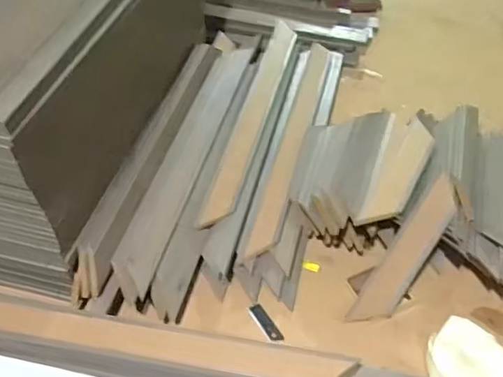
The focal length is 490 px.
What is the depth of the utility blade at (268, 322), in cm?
61.7
